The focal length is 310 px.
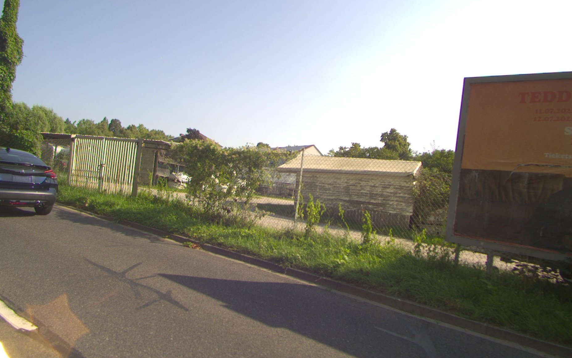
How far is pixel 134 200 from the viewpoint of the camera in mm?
9390

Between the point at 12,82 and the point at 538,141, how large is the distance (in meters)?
21.5

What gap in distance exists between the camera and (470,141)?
17.4 feet

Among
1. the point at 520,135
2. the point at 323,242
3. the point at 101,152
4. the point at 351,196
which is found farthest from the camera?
the point at 351,196

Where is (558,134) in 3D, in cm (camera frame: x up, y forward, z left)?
(64, 472, -415)

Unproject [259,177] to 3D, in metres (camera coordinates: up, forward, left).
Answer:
(0.03, 7.31, 0.64)

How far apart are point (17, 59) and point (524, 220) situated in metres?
21.8

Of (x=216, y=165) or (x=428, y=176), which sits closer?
(x=216, y=165)

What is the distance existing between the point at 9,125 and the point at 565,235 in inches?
837

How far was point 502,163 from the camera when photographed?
16.5ft

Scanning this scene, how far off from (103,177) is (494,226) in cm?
1161

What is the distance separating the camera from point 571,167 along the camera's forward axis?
4.61 metres

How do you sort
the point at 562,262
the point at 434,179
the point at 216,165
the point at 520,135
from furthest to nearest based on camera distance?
the point at 434,179 > the point at 216,165 > the point at 520,135 > the point at 562,262

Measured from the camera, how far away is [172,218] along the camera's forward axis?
7687 millimetres

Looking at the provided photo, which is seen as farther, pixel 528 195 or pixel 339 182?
pixel 339 182

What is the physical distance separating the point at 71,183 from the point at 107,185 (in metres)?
2.45

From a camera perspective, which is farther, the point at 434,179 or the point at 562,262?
the point at 434,179

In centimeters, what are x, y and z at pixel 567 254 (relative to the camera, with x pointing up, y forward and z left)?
(-101, 431, -395)

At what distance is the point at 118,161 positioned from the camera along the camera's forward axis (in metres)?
10.5

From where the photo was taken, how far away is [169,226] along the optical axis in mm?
7162

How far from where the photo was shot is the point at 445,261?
17.3ft

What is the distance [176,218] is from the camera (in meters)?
7.75

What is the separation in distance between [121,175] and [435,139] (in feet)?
53.7
